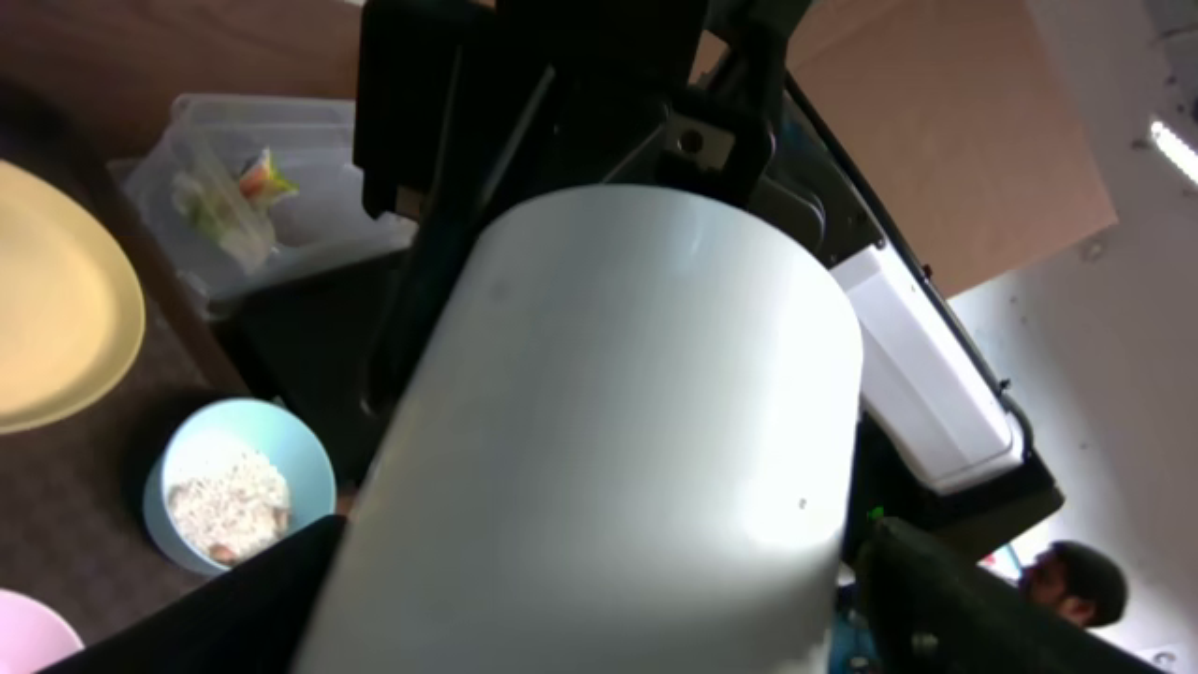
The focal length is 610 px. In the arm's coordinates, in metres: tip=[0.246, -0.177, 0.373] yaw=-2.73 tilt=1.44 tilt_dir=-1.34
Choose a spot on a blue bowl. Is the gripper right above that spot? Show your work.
Blue bowl: at (244, 422)
Going straight down, the gripper lands at: (594, 552)
Gap right in the picture ≈ 0.046 m (measured parallel to the ground, though from here the point appears left of the landing spot)
Gap up in the picture ≈ 0.243 m
Picture right, in the arm's axes = (cos(yaw), sin(yaw)) = (cos(-2.73), sin(-2.73)) = (-0.916, -0.400)
Picture up, in the arm's axes = (-sin(yaw), cos(yaw)) = (0.400, -0.916)
Move = gap right · picture right + gap up · picture up = 0.046 · (-0.916, -0.400) + 0.243 · (0.400, -0.916) = (0.055, -0.241) m
Goal = tip + move = (0.246, -0.177) + (0.055, -0.241) = (0.301, -0.418) m
Length of the move = √(0.055² + (-0.241)²) = 0.247 m
Lined up (within 0.02 m)? 0.247 ≥ 0.02, so no
